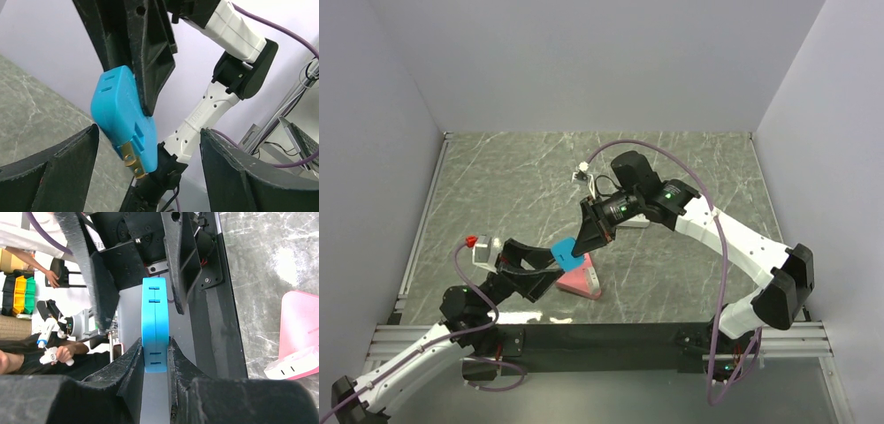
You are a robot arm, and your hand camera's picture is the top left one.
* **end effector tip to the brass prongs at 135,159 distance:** 2.1 cm.
